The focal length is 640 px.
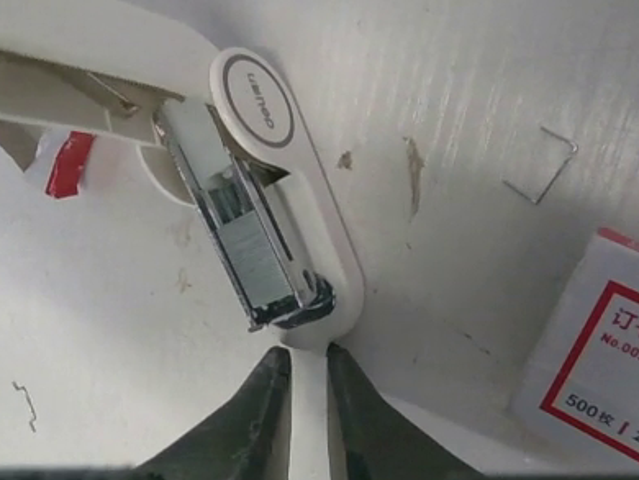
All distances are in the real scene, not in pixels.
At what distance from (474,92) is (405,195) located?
0.025 metres

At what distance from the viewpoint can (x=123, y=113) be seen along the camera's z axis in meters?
0.129

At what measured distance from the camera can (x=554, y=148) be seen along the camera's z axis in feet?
0.390

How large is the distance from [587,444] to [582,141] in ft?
0.177

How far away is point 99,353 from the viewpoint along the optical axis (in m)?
0.196

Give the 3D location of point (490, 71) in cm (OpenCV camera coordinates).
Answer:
(3.2, -3.2, 12.3)

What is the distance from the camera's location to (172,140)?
135mm

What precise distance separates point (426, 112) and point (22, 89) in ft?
0.247

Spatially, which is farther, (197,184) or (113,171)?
(113,171)

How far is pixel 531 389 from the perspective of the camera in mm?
113

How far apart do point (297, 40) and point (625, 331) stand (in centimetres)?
9.0

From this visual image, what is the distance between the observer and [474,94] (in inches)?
4.93

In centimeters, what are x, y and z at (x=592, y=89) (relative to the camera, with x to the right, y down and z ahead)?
(4.8, -2.6, 11.4)

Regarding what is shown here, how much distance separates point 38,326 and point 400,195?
139mm

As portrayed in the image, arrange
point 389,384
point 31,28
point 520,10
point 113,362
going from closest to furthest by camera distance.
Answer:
point 31,28 → point 520,10 → point 389,384 → point 113,362

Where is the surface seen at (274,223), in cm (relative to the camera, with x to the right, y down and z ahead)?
(-0.9, -0.3, 13.5)

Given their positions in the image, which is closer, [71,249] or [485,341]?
[485,341]

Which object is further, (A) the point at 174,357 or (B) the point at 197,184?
(A) the point at 174,357

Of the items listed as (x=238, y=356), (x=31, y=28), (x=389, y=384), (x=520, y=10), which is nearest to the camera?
(x=31, y=28)

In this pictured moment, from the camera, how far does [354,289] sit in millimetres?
141

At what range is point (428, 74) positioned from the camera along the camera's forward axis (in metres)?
0.129

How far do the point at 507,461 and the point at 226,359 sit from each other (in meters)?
0.076

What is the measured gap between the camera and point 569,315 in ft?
0.353
